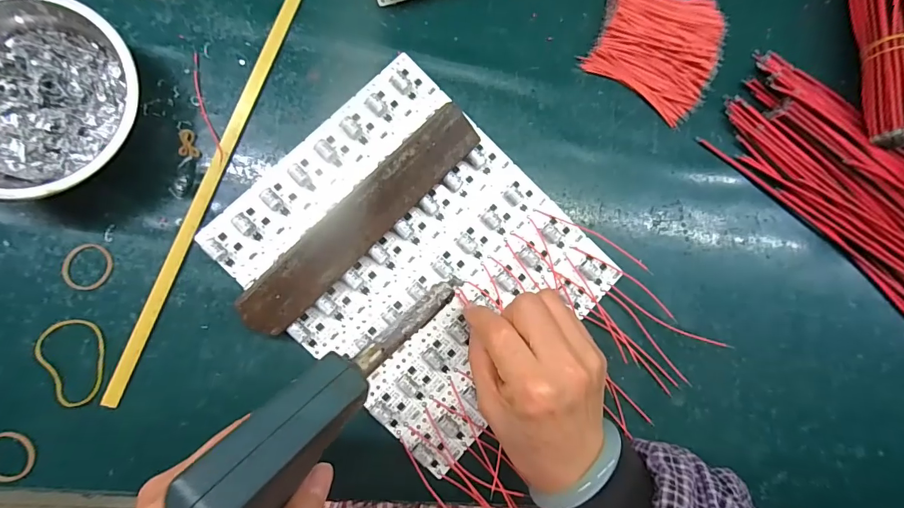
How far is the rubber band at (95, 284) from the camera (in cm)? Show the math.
Edges: (61, 266), (113, 266)
Real size ≈ 3.5 cm
Apparent size = 113 - 61 = 52 px
Focal length ≈ 410 px
Distance = focal length · real size / apparent size = 410 · 3.5 / 52 = 27.6 cm
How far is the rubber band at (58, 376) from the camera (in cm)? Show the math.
Edges: (69, 319), (69, 408)
Real size ≈ 5.8 cm
Apparent size = 408 - 319 = 89 px
Distance = focal length · real size / apparent size = 410 · 5.8 / 89 = 26.7 cm
